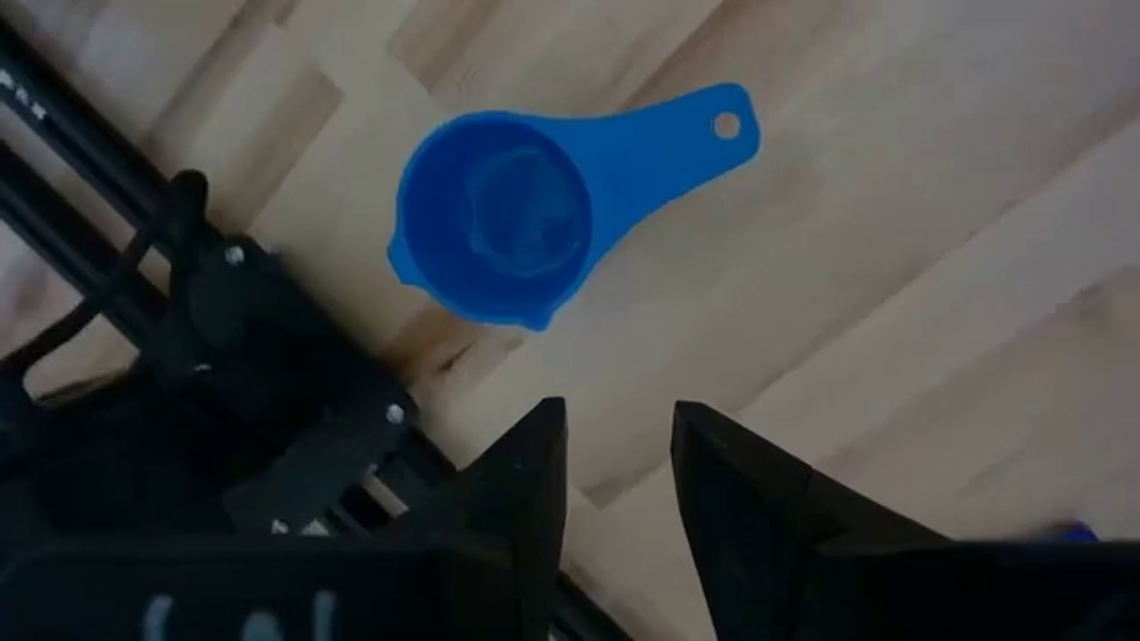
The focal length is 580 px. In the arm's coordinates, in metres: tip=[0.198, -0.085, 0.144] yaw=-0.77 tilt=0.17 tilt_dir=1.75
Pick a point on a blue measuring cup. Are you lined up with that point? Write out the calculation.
Blue measuring cup: at (528, 187)
Going straight down, the gripper lands at: (645, 280)
Error right in the picture ≈ -0.052 m
Error up in the picture ≈ 0.042 m
Picture right, in the arm's axes = (cos(yaw), sin(yaw)) = (cos(-0.77), sin(-0.77)) = (0.718, -0.696)
Picture up, in the arm's axes = (-sin(yaw), cos(yaw)) = (0.696, 0.718)
Move = error right × picture right + error up × picture up = -0.052 × (0.718, -0.696) + 0.042 × (0.696, 0.718) = (-0.008, 0.066) m
New position = tip + move = (0.198, -0.085) + (-0.008, 0.066) = (0.190, -0.019) m
Distance to move = √((-0.008)² + 0.066²) = 0.066 m
Lined up (within 0.02 m)? 0.066 ≥ 0.02, so no
